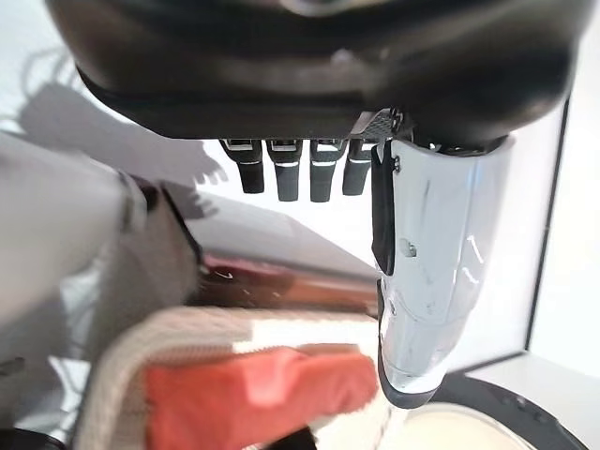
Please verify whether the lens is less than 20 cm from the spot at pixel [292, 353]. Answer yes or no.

no

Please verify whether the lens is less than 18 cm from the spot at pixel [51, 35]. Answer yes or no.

no

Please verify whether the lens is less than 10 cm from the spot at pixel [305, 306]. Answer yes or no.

no

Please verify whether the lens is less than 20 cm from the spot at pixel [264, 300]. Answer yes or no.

no

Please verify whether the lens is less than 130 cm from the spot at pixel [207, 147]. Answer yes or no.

yes

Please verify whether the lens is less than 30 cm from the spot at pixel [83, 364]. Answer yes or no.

no

